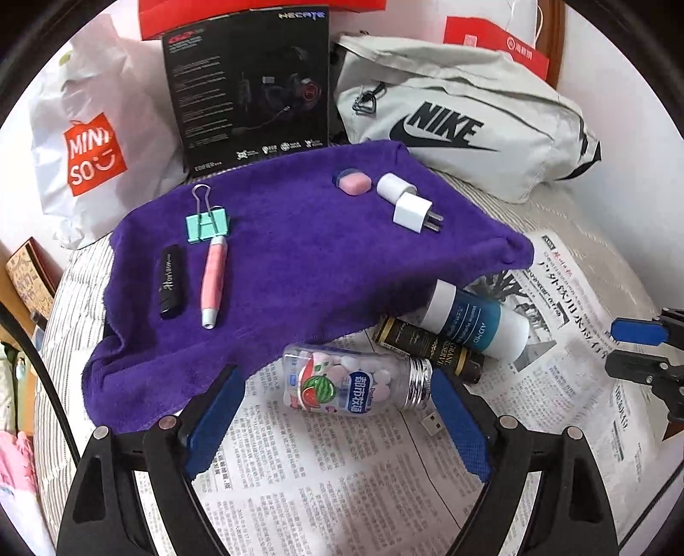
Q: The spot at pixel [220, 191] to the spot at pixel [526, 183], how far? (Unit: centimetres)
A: Roughly 38.0 centimetres.
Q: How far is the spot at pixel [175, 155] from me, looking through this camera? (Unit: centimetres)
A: About 27.5 centimetres from the camera.
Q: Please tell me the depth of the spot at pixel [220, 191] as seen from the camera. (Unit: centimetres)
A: The spot at pixel [220, 191] sits about 25.0 centimetres away.
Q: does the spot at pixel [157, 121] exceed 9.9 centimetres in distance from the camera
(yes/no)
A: Yes.
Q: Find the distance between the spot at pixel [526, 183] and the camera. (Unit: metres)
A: 0.258 metres, roughly.
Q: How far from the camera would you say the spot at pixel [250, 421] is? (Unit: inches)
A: Approximately 5.6 inches.
